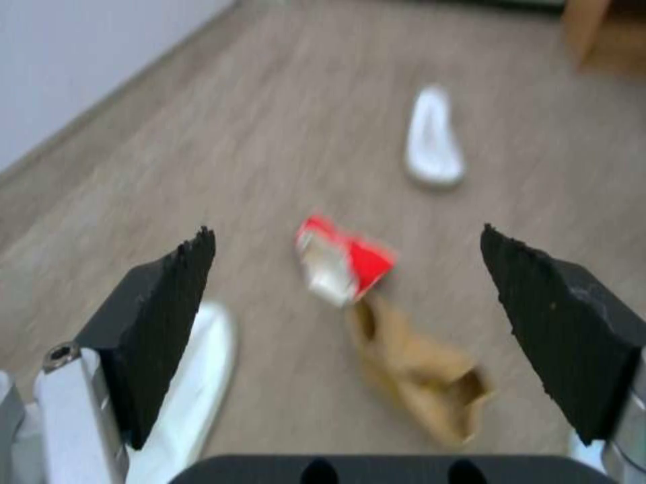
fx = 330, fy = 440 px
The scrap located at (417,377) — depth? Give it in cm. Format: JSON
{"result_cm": 39.7}
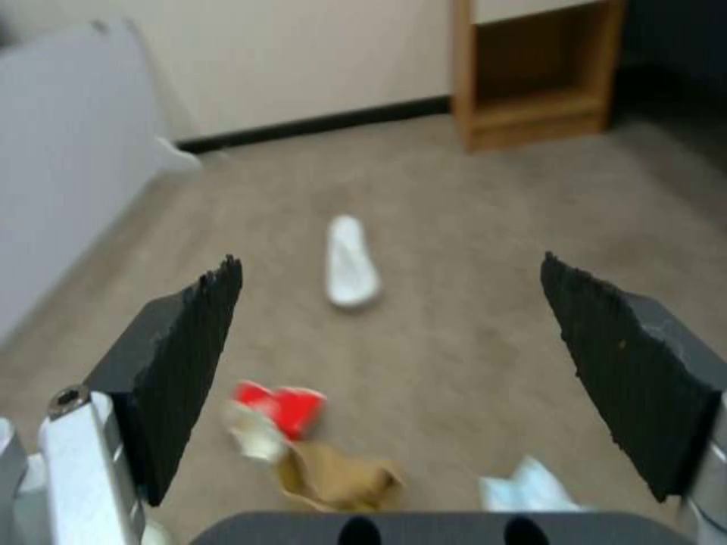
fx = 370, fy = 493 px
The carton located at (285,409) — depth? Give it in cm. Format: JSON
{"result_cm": 57.6}
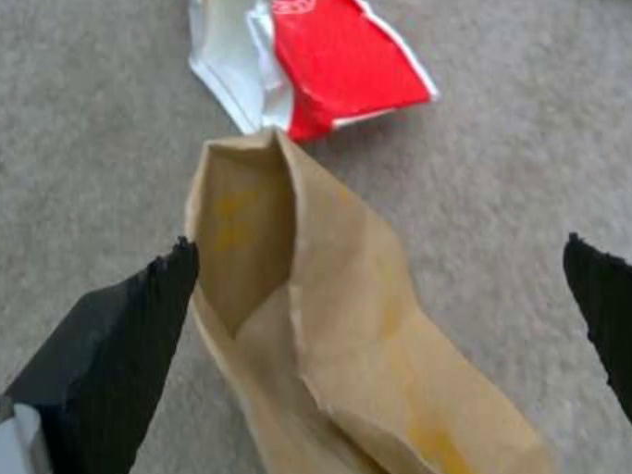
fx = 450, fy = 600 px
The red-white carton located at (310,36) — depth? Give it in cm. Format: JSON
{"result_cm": 23.1}
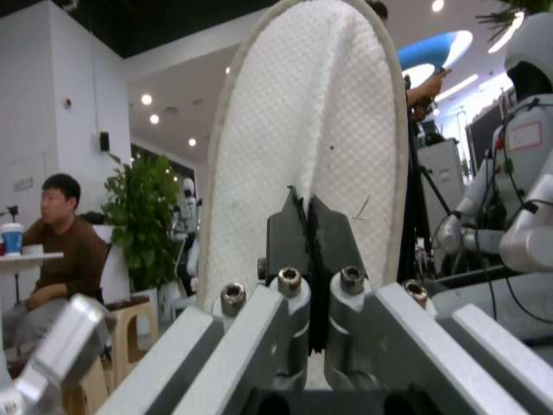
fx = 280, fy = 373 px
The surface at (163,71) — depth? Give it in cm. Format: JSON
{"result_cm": 389.2}
